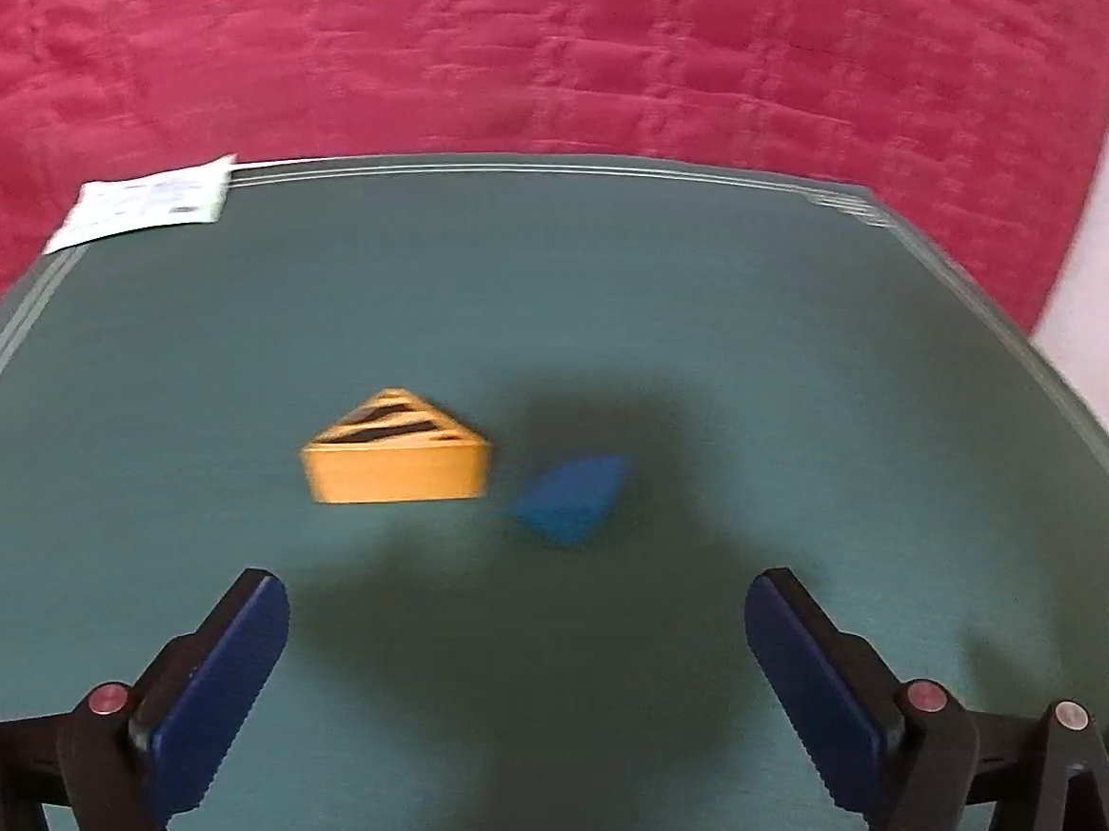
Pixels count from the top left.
Query: If the wrist rolled 180 degrees so the camera is upside down, would the blue block near (x=573, y=499) show up to the right or left of the orange wedge block near (x=398, y=460)?
Result: left
Query: If a robot mixed up left and right and fetched what it thought was the left one of the orange wedge block near (x=398, y=460) and the blue block near (x=573, y=499) in this image, which would it bring, the blue block near (x=573, y=499) or the orange wedge block near (x=398, y=460)?
Result: the blue block
Query: Which vertical edge of the frame is the closest one to the white paper near (x=146, y=205), right or left?
Result: left
